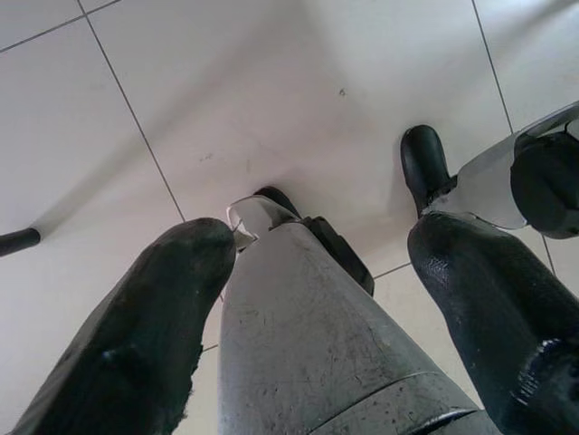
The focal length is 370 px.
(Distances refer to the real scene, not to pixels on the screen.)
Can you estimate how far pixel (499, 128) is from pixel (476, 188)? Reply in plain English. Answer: The 3D distance between pixel (476, 188) and pixel (499, 128) comes to 28.0 centimetres.
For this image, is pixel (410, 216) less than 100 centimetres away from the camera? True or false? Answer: True.
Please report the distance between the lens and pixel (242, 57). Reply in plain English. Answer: In camera coordinates, pixel (242, 57) has a depth of 58.3 centimetres.
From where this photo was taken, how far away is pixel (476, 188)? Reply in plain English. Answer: Pixel (476, 188) is at a depth of 40.6 centimetres.
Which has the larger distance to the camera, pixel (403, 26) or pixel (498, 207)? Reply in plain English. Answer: Seen from the camera, of pixel (403, 26) and pixel (498, 207) the further one is pixel (403, 26).
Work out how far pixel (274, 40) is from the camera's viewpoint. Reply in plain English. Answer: The range from the camera to pixel (274, 40) is 58.0 centimetres.
